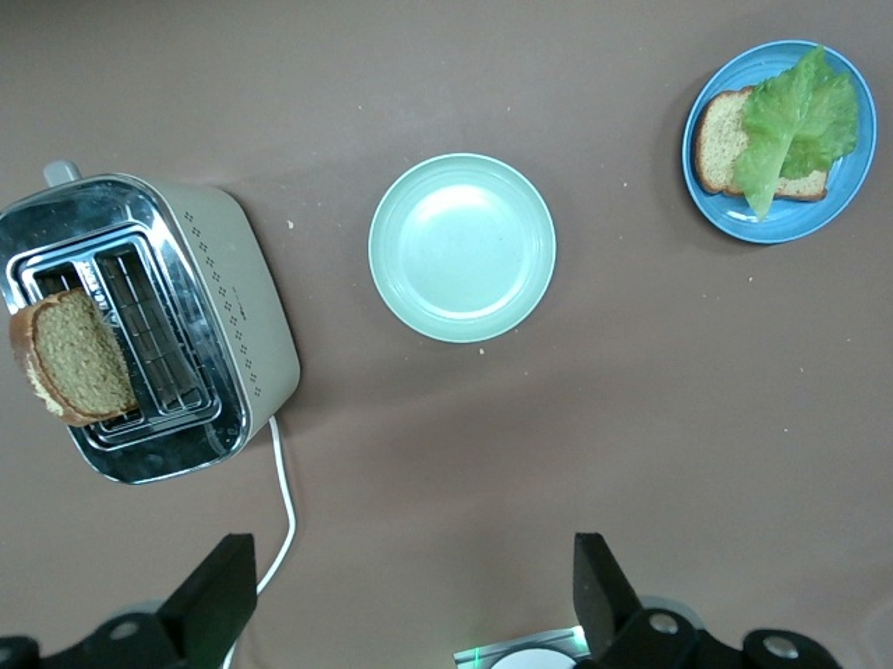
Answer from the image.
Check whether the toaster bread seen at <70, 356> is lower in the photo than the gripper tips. No.
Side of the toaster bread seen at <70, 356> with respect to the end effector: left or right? I'm going with left.
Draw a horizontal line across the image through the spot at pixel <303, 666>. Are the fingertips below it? No.
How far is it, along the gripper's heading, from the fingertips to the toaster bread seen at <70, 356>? About 0.250 m, forward only.
